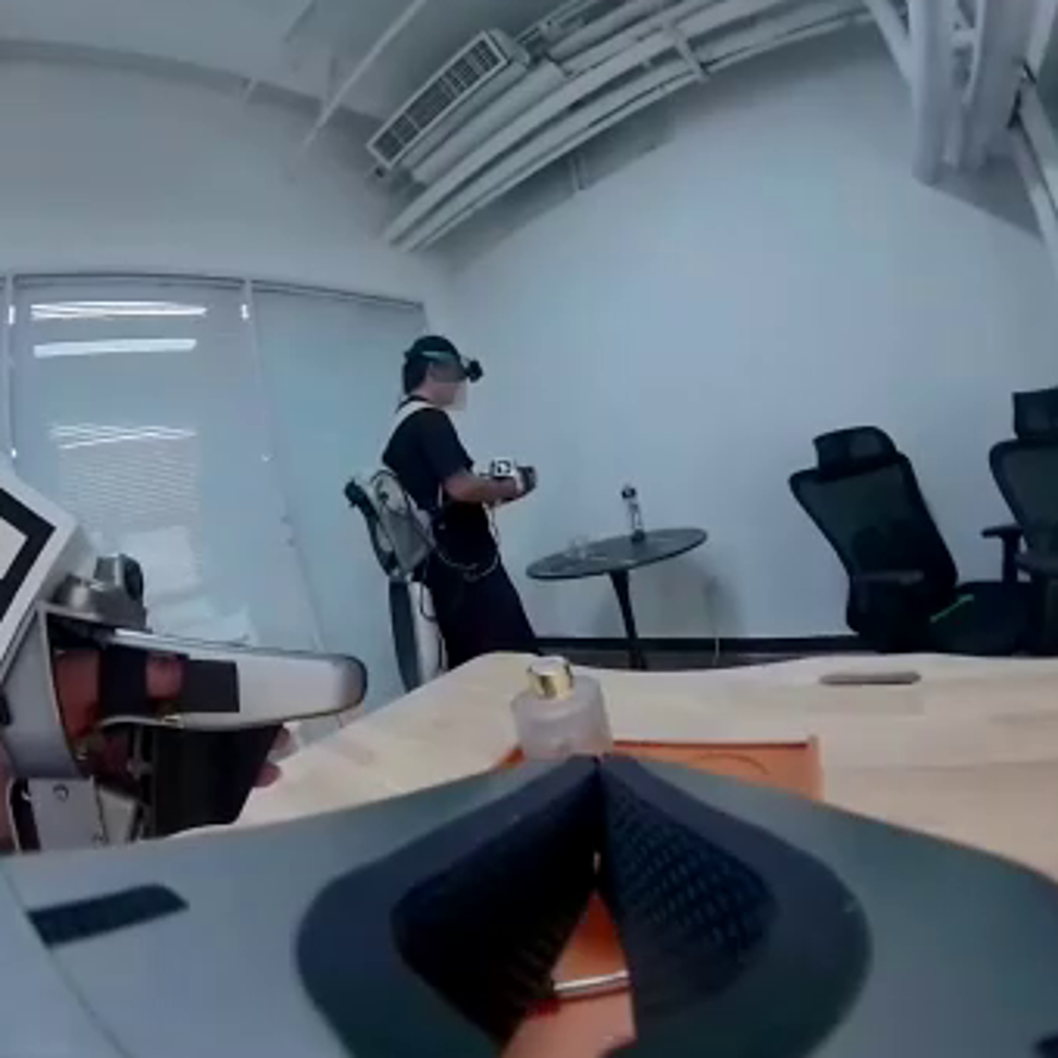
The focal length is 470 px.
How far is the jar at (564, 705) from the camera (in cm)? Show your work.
True size ≈ 6.3 cm
Edge pixels: (515, 712), (604, 701)
Apparent size = sqrt((604 - 515)^2 + (712 - 701)^2) = 90 px
Distance = focal length * true size / apparent size = 470 * 6.3 / 90 = 32.9 cm
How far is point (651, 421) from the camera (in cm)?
227.9
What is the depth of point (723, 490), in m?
2.156
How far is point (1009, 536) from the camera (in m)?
1.182
